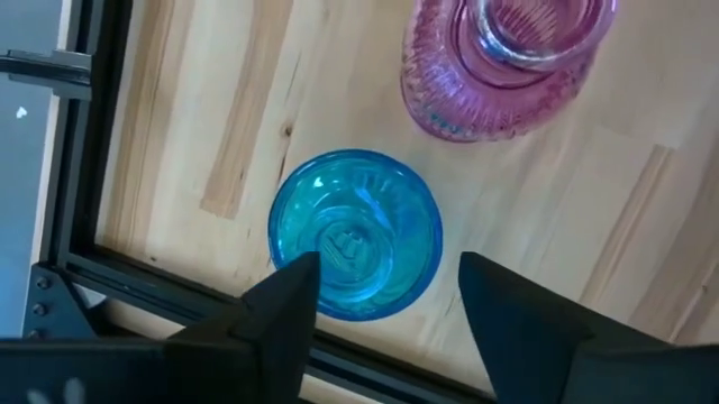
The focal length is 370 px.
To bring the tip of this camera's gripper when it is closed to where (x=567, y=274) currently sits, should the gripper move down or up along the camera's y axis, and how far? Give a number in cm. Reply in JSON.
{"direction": "down", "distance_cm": 2.1}

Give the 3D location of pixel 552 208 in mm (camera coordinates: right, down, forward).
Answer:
(107, 2, 204)

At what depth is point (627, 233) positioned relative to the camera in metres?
0.20

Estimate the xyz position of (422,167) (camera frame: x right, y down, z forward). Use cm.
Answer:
(3.5, -2.1, 20.8)

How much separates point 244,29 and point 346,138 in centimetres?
8.5

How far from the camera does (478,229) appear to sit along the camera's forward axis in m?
0.21

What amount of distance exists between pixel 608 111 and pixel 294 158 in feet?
0.57

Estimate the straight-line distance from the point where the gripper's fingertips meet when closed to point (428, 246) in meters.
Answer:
0.02

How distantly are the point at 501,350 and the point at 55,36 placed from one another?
289 millimetres

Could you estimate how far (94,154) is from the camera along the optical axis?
224mm

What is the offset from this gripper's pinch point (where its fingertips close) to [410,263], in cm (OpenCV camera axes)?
(0.6, 0.1, 1.4)

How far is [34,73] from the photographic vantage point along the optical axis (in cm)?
19.6

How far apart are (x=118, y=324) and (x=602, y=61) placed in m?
0.33

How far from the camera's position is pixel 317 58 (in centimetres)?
20.5

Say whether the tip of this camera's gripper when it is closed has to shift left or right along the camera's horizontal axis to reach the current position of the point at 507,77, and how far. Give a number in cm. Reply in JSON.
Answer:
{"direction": "right", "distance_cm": 2.4}

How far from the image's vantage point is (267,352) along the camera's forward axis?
0.06 m

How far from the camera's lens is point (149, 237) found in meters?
0.24

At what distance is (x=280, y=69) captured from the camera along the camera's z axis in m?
0.21

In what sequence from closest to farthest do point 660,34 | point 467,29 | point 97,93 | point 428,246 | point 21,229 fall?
1. point 467,29
2. point 428,246
3. point 660,34
4. point 97,93
5. point 21,229

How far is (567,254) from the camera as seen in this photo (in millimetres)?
207

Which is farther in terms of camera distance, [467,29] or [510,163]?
[510,163]

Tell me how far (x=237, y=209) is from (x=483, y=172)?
0.491 feet

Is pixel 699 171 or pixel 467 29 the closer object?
pixel 467 29

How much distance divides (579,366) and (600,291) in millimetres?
185

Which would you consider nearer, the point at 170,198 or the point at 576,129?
the point at 576,129

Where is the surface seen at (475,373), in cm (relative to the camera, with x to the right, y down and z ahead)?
(7.2, 10.6, 22.8)

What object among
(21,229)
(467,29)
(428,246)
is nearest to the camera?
(467,29)
